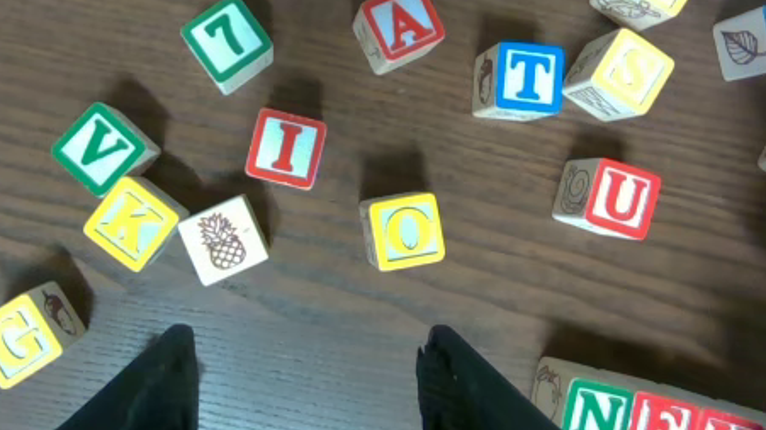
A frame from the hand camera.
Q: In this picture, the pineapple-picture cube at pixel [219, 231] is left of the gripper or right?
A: Left
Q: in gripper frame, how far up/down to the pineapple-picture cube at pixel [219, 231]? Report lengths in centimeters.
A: 5.7 cm down
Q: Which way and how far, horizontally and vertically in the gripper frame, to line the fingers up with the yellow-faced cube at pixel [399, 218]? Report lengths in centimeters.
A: 4.2 cm right / 5.5 cm down
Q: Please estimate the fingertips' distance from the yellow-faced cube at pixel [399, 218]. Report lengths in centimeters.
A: 15.0 cm
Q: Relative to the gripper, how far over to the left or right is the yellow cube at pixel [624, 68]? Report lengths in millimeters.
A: 144 mm right
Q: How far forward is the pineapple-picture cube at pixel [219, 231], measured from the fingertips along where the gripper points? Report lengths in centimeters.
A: 12.6 cm
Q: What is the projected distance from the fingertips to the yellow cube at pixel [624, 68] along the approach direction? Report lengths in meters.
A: 0.170 m
